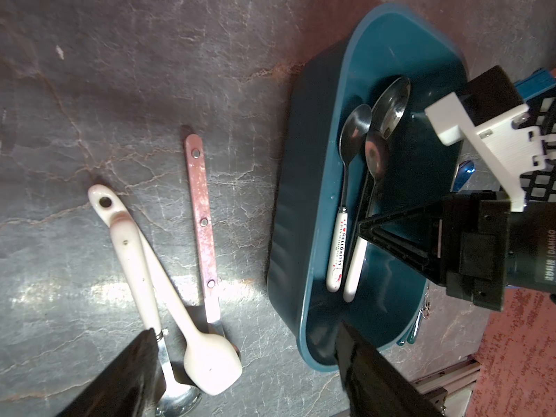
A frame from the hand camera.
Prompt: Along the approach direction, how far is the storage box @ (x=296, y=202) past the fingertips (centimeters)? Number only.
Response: 9.2

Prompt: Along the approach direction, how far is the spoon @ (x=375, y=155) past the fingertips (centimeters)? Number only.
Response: 17.0

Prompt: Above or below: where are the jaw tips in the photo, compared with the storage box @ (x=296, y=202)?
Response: below

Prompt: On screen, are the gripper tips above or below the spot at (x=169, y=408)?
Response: above

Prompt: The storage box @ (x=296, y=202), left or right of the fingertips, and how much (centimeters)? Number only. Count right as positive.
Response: 3.5

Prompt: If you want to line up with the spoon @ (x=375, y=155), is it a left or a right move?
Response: right

